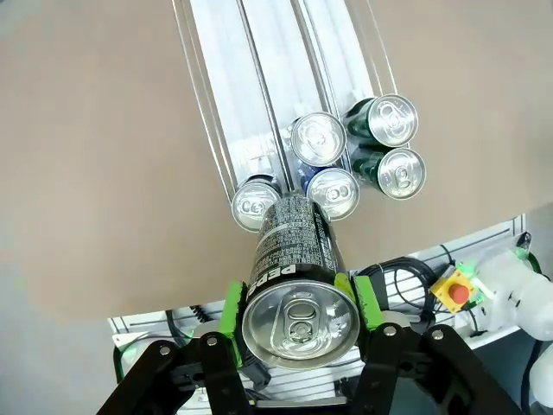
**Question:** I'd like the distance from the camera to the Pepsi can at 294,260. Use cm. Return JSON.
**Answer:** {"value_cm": 13.3}

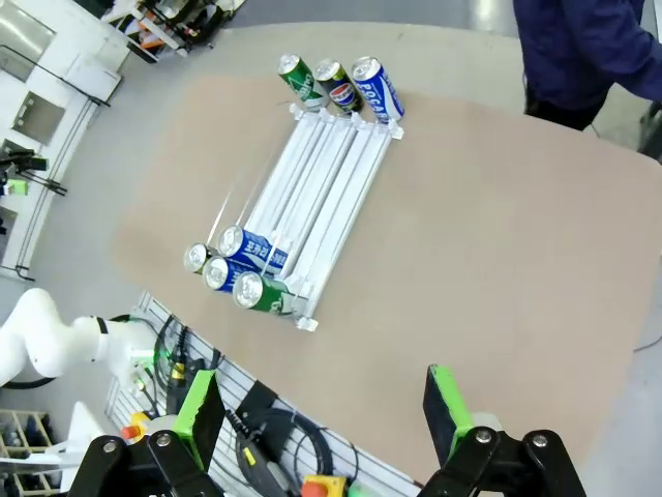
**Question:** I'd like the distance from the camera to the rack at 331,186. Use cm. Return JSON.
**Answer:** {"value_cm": 65.8}

